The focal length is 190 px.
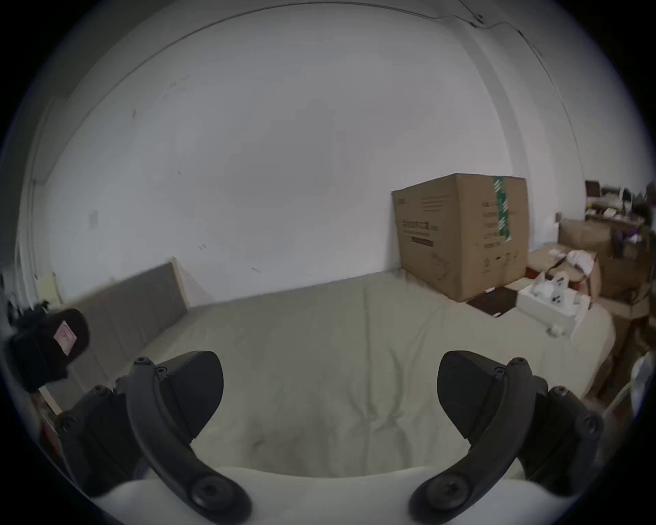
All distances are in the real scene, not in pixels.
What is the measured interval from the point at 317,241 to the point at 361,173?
0.496m

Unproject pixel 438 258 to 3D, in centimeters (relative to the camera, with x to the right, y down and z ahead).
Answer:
(48.7, -2.1, 76.6)

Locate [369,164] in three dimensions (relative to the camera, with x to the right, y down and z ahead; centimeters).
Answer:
(25.9, -60.6, 108.3)

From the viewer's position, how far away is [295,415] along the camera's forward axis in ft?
1.115

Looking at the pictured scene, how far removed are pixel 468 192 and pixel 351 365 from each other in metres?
0.703

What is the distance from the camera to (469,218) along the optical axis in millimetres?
578

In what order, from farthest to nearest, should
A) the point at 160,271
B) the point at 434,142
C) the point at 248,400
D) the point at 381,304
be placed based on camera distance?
1. the point at 434,142
2. the point at 160,271
3. the point at 381,304
4. the point at 248,400

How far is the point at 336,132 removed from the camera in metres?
1.020

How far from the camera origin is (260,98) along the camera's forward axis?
0.920 m

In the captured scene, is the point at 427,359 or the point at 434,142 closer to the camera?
the point at 427,359

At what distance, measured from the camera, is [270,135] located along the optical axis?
0.993m

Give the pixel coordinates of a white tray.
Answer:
(549, 305)

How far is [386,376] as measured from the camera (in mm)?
413

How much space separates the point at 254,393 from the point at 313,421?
184 millimetres

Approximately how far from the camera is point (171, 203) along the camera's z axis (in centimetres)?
100.5

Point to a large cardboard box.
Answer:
[461,234]

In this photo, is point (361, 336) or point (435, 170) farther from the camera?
point (435, 170)

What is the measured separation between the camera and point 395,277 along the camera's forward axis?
1.067m

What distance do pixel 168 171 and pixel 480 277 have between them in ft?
6.219
